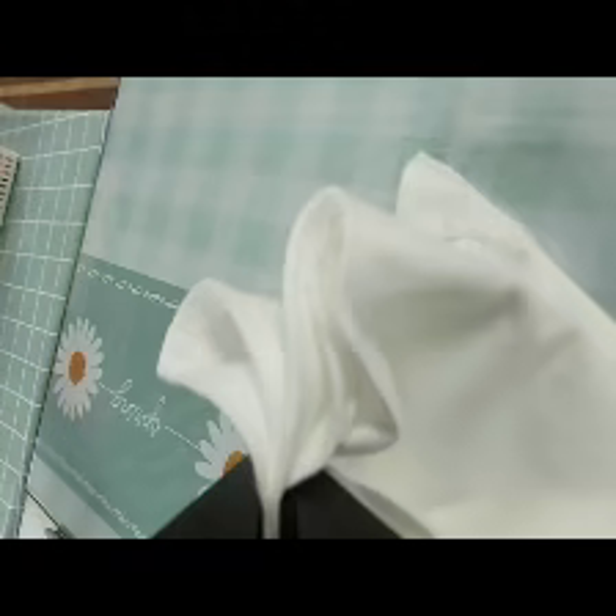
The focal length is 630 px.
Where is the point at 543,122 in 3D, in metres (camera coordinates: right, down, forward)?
(0.169, -0.135, 0.388)

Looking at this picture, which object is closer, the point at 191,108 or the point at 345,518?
the point at 345,518

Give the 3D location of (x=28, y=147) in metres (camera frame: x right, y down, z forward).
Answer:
(-0.381, -0.312, 1.010)

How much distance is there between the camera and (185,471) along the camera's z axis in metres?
0.61

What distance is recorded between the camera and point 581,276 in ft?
1.18

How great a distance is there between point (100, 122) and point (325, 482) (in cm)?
79.1

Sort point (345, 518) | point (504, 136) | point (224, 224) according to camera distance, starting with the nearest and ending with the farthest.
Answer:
point (345, 518) < point (504, 136) < point (224, 224)

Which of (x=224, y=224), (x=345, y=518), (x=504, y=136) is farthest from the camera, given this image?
(x=224, y=224)

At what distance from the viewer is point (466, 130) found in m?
0.43

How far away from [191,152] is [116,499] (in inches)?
15.14

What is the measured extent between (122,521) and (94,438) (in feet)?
0.37

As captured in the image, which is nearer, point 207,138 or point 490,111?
point 490,111

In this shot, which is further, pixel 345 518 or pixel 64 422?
pixel 64 422

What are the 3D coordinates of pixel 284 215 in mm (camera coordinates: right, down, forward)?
(15, -111, 555)

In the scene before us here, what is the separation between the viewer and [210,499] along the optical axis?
15.0cm

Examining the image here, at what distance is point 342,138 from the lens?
0.51m

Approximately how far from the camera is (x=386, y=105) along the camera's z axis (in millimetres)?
482

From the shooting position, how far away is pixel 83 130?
0.87 meters

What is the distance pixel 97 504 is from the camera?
71.6 centimetres

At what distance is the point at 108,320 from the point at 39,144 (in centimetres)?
39.3

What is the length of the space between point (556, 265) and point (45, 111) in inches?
33.68

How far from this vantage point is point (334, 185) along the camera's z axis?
51.6 centimetres

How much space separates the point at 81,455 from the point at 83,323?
16.6 centimetres
